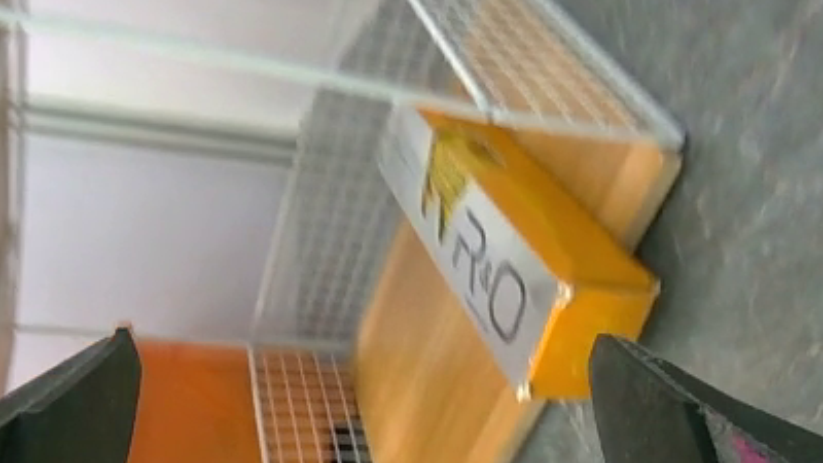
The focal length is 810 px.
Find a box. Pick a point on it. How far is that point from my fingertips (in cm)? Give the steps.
Where the fingertips would meet: at (364, 357), depth ≈ 14.9 cm
Box: at (540, 278), depth ≈ 27.0 cm
Forward = object depth - fingertip depth = 27.0 - 14.9 = 12.1 cm
Right of the fingertips ≈ 5.7 cm
Down from the fingertips ≈ -0.9 cm
Distance = √(forward² + right² + down²) = √(12.1² + 5.7² + (-0.9)²) = 13.4 cm
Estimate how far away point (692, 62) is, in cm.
28.9
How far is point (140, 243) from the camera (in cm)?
81.9
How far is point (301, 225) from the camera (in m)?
0.519
